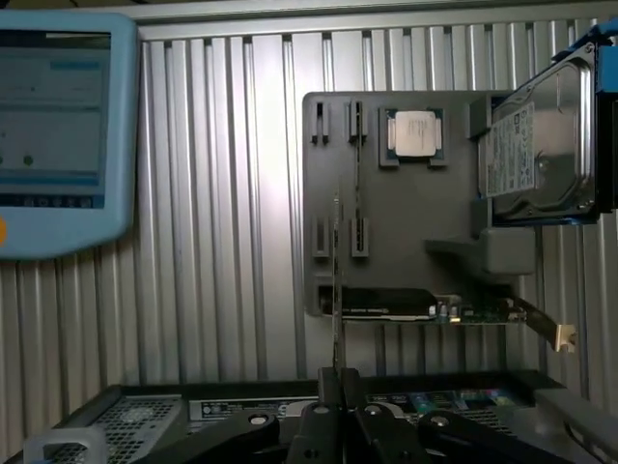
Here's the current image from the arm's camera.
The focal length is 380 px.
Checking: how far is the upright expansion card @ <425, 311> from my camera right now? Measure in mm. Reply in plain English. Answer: The camera is 296 millimetres from the upright expansion card @ <425, 311>.
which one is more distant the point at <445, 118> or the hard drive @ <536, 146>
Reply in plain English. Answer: That's the point at <445, 118>.
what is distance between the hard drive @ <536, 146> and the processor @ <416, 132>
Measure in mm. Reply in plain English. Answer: ~112 millimetres
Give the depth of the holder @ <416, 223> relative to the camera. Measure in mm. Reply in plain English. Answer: The depth is 368 millimetres.
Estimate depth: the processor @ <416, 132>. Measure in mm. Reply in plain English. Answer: The depth is 353 millimetres.
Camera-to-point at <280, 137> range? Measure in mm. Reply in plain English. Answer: 377 millimetres, roughly.
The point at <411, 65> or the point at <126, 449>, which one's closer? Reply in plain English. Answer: The point at <126, 449> is the nearer one.
